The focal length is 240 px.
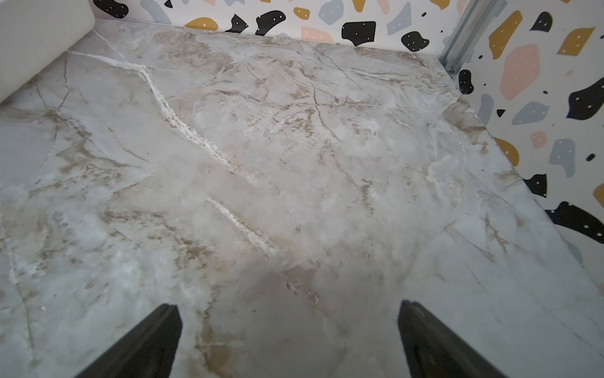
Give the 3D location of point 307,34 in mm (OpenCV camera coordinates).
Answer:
(9, -243, 391)

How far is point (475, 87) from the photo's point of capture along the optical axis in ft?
1.270

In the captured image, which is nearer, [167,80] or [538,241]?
[538,241]

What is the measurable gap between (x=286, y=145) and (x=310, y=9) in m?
0.267

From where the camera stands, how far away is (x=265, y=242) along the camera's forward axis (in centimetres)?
17.2

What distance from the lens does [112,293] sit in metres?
0.140

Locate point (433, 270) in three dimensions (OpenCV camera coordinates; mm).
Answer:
(95, 55, 178)

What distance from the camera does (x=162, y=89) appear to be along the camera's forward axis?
25.1 centimetres

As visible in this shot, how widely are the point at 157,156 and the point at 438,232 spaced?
24.3 centimetres

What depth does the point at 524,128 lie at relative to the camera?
313 millimetres

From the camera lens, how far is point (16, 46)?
0.683ft

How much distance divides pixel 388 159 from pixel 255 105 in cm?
15.0

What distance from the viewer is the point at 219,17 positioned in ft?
1.207

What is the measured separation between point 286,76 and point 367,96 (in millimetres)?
104

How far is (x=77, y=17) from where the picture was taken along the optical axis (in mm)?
268

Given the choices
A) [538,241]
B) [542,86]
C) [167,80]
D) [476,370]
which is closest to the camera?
[476,370]

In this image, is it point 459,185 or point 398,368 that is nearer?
point 398,368

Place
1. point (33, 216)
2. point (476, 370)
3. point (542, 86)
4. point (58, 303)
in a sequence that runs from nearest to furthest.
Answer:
point (476, 370), point (58, 303), point (33, 216), point (542, 86)

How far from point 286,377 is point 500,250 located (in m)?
0.183

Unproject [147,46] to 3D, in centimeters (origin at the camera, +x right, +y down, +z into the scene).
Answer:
(-20.4, -17.6, 29.6)

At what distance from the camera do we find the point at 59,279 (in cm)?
13.9

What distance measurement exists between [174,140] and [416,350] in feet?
0.734

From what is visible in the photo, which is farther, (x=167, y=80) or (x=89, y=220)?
(x=167, y=80)
